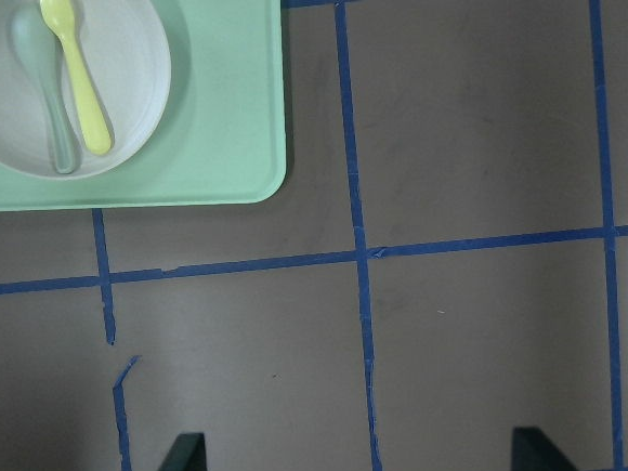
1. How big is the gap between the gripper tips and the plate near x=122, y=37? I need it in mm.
Around 440 millimeters.
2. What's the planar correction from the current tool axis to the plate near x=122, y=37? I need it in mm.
Left: 194 millimeters and up: 231 millimeters.
